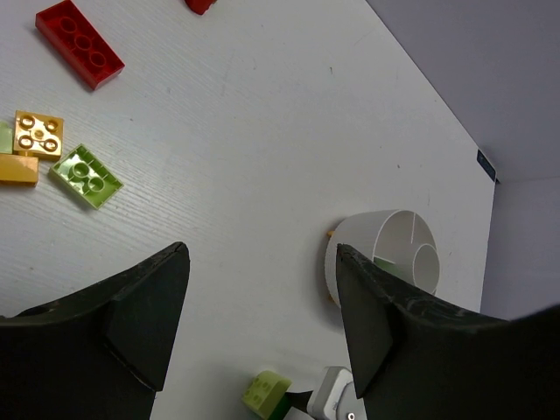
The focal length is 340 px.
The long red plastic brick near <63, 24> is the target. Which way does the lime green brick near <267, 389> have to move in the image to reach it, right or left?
left
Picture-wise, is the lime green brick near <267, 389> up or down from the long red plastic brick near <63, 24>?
down
